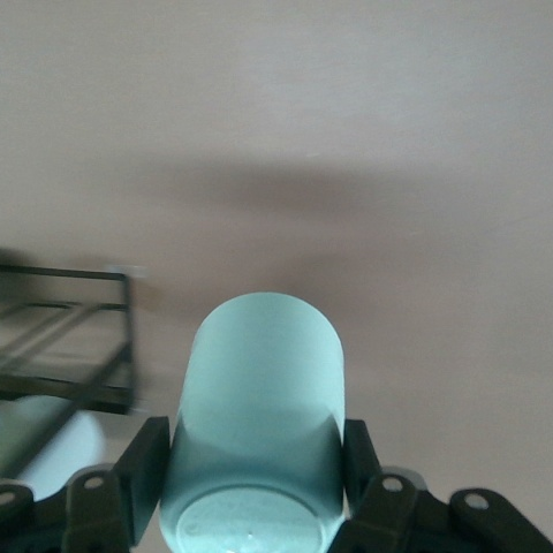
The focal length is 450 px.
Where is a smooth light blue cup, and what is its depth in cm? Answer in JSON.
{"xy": [254, 478], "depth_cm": 11.3}
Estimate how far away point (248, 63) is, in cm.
31.4
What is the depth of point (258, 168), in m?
0.337
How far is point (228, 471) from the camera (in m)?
0.114
